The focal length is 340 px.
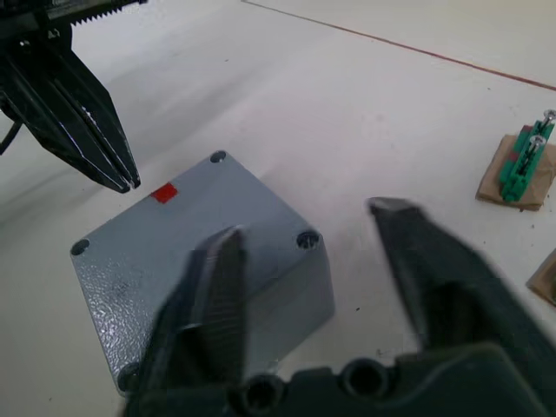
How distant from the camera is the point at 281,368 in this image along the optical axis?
5.34 inches

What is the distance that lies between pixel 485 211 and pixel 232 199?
12.3cm

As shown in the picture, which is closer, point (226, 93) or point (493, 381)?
point (493, 381)

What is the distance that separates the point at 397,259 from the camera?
0.087 m

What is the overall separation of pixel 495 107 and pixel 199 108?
21.4 cm

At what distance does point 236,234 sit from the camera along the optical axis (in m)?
0.112

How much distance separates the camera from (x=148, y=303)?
0.353 ft

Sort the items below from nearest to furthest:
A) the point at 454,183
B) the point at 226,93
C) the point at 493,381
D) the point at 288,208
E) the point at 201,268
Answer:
the point at 493,381, the point at 201,268, the point at 288,208, the point at 454,183, the point at 226,93

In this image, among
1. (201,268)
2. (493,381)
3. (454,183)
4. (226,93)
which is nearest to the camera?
(493,381)

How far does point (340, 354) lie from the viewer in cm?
13.6

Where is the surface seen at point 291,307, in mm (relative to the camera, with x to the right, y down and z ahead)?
(4, 34, 118)

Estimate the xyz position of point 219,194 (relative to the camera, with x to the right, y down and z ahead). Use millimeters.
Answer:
(-23, -5, 131)

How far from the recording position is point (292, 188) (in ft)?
0.626

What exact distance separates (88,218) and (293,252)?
166 millimetres

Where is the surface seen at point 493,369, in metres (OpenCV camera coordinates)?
(0.036, 0.027, 0.057)

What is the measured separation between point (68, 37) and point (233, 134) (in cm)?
11.8

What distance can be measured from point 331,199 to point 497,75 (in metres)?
0.159

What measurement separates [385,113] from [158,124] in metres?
0.175

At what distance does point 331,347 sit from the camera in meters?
0.138

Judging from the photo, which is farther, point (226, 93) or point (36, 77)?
point (226, 93)

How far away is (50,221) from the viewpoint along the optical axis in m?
0.216

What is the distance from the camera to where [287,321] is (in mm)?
123

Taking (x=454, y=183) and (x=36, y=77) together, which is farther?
(x=454, y=183)
